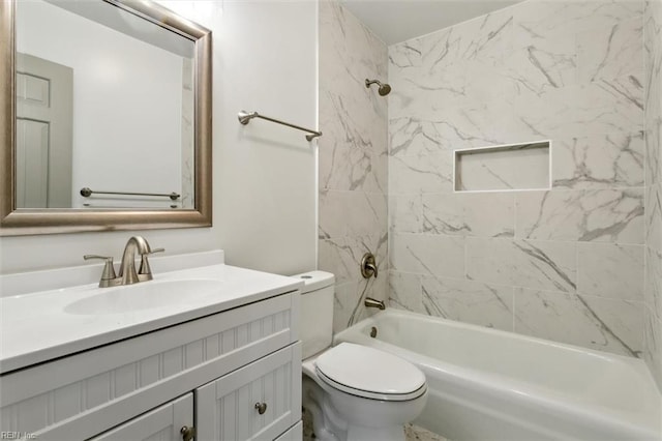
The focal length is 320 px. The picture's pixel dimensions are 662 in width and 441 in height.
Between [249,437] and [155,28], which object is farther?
[155,28]

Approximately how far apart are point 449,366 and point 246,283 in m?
1.06

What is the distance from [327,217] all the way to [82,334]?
1.40 metres

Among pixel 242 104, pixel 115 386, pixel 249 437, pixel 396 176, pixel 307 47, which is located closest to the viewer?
pixel 115 386

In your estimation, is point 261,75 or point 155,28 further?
point 261,75

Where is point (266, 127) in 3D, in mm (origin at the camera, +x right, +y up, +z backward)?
(-318, 455, -1562)

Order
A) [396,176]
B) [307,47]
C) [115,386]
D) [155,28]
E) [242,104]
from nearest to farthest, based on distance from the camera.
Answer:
[115,386], [155,28], [242,104], [307,47], [396,176]

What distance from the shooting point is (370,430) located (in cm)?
127

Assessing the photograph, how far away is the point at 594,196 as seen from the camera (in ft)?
5.64

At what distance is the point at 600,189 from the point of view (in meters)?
1.70

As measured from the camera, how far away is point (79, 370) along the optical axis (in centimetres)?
58

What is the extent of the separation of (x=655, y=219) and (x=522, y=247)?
1.99ft

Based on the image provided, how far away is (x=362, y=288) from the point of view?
216cm

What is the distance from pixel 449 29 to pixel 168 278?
2313mm

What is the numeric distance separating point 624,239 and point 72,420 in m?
2.29

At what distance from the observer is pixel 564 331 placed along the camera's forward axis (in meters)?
1.81

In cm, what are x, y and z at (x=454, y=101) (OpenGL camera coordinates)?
(84, 80, -215)

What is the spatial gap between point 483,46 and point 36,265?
8.18ft

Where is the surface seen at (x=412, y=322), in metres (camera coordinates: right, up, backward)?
(0.57, -0.71, -2.23)

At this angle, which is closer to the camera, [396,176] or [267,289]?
[267,289]

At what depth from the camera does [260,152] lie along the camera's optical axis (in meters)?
1.54

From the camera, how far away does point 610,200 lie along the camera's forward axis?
5.52ft

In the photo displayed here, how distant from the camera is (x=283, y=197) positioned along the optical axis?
65.5 inches
